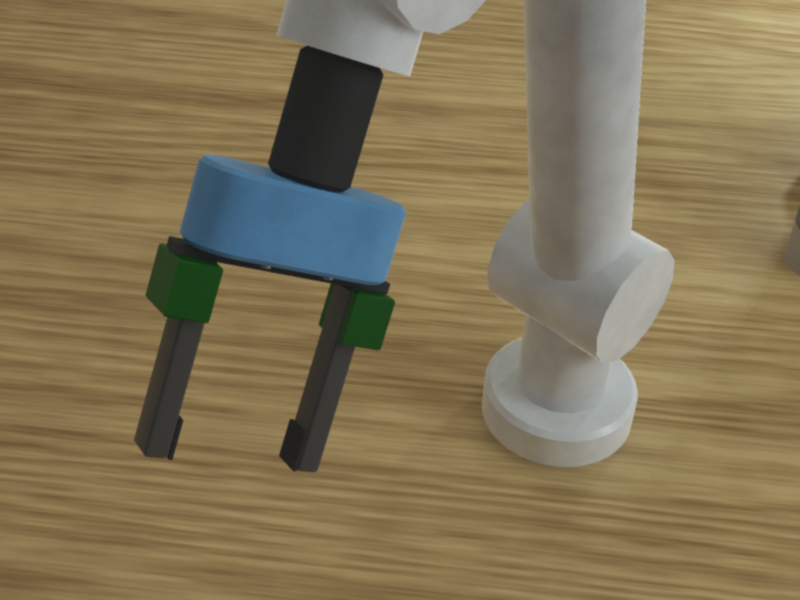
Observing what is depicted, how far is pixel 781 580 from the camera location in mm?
812

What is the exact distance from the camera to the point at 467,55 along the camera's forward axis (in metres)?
1.322

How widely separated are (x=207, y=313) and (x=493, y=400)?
355 millimetres

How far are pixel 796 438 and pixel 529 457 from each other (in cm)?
20.7

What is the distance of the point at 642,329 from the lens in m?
0.836

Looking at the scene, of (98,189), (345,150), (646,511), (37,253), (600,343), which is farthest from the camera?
(98,189)

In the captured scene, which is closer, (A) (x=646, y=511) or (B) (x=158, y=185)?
(A) (x=646, y=511)

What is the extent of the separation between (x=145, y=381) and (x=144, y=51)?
0.503 m

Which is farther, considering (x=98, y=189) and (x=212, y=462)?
(x=98, y=189)

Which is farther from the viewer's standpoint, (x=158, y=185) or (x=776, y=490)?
(x=158, y=185)

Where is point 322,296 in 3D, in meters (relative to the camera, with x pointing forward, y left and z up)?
(1.012, 0.065, 0.003)

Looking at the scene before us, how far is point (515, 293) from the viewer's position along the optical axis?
0.821m

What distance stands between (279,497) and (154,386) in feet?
0.918

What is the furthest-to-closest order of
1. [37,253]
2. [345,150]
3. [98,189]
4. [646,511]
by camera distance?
[98,189] → [37,253] → [646,511] → [345,150]

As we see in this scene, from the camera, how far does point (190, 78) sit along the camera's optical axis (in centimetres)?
126.4

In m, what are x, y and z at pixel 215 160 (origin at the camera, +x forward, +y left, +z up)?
(0.564, 0.086, 0.065)

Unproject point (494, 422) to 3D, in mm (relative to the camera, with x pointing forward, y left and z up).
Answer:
(888, -69, -90)

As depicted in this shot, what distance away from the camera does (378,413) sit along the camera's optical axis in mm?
914

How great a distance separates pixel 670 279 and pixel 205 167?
1.266 feet

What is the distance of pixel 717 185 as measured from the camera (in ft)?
3.788

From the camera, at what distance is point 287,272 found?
0.596 metres

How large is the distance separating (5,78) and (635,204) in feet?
2.140

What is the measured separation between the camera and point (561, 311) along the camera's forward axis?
796 millimetres
